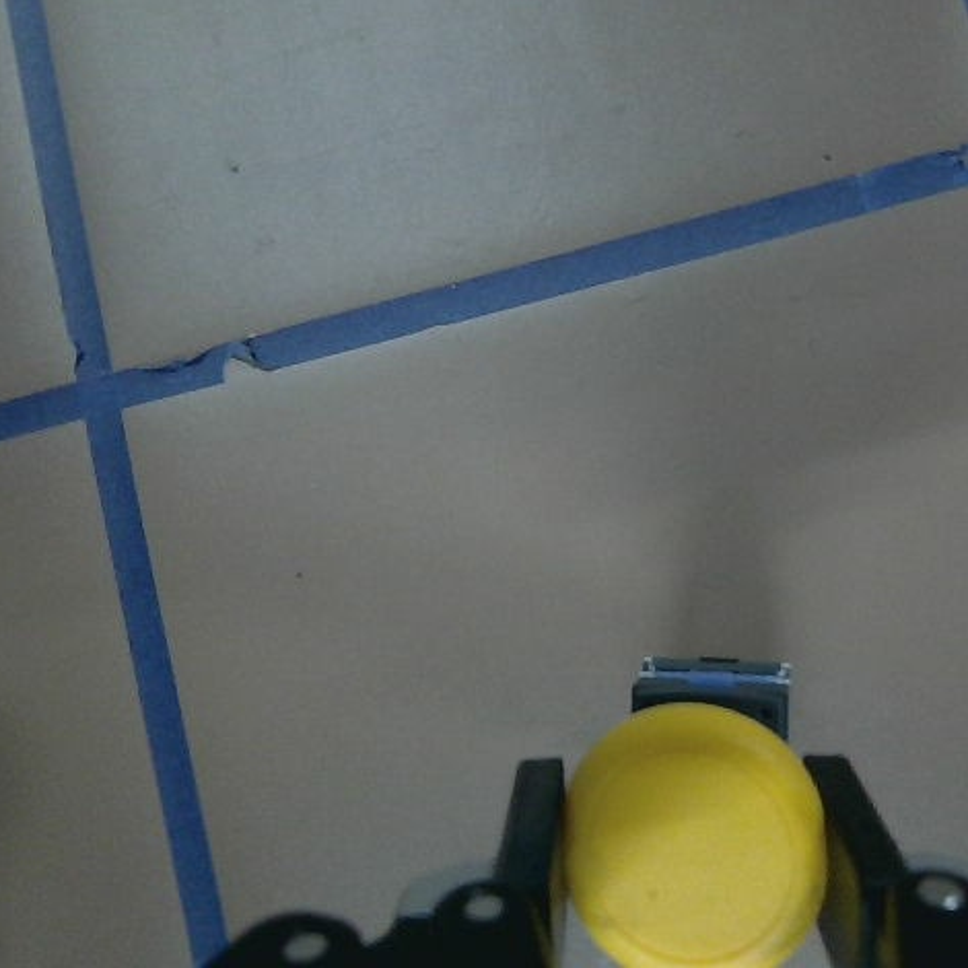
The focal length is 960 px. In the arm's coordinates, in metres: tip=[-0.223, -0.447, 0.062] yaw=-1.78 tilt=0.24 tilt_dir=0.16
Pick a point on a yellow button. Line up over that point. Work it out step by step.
Yellow button: pixel (697, 853)
Spot straight below the gripper: (682, 818)
Error right in the image ≈ 0.003 m
Error up in the image ≈ 0.000 m
Image right, in the arm's axes = (cos(yaw), sin(yaw)) = (cos(-1.78), sin(-1.78)) = (-0.208, -0.978)
Image up, in the arm's axes = (-sin(yaw), cos(yaw)) = (0.978, -0.208)
Move = error right × image right + error up × image up = 0.003 × (-0.208, -0.978) + 0.000 × (0.978, -0.208) = (-0.001, -0.003) m
Target = tip + move = (-0.223, -0.447) + (-0.001, -0.003) = (-0.224, -0.450) m
Distance to move = √((-0.001)² + (-0.003)²) = 0.003 m
Lined up before moving (within 0.02 m)? 0.003 < 0.02, so yes
